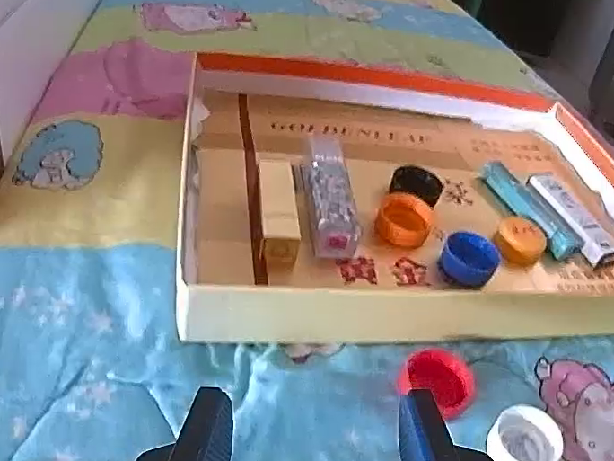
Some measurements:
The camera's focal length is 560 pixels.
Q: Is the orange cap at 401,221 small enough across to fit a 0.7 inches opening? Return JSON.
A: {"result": false}
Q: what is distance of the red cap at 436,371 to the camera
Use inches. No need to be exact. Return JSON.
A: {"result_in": 9}
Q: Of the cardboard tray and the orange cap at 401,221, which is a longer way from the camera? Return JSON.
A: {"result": "orange cap"}
